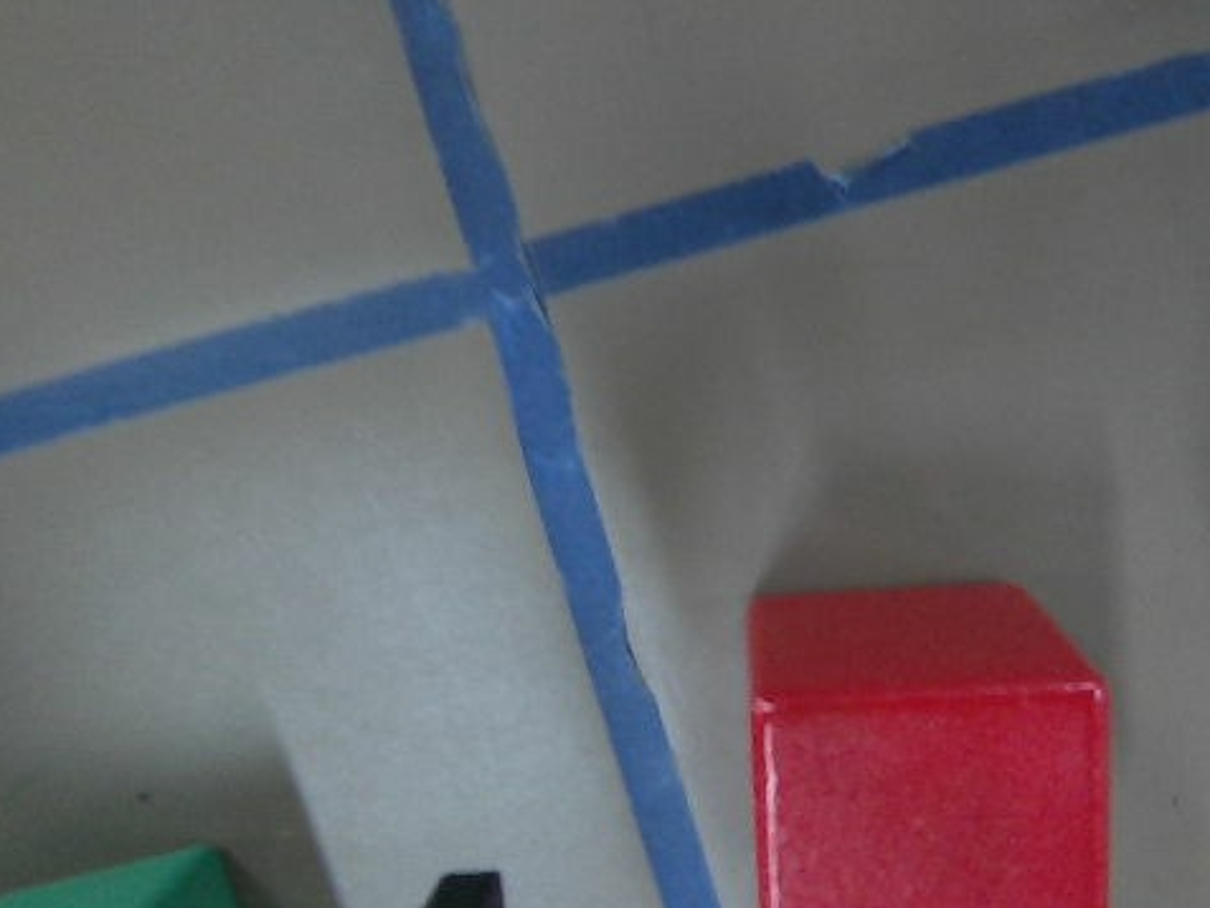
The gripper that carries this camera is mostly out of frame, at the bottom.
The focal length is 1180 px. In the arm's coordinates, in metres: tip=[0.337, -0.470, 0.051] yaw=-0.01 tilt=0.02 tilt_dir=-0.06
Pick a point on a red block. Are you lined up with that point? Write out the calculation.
Red block: pixel (929, 795)
Spot straight below the gripper: (854, 884)
Error right in the image ≈ 0.011 m
Error up in the image ≈ 0.012 m
Image right, in the arm's axes = (cos(yaw), sin(yaw)) = (cos(-0.01), sin(-0.01)) = (1.000, -0.010)
Image up, in the arm's axes = (-sin(yaw), cos(yaw)) = (0.010, 1.000)
Move = error right × image right + error up × image up = 0.011 × (1.000, -0.010) + 0.012 × (0.010, 1.000) = (0.011, 0.012) m
New position = tip + move = (0.337, -0.470) + (0.011, 0.012) = (0.348, -0.458) m
Length of the move = √(0.011² + 0.012²) = 0.016 m
Lined up (within 0.02 m)? 0.016 < 0.02, so yes
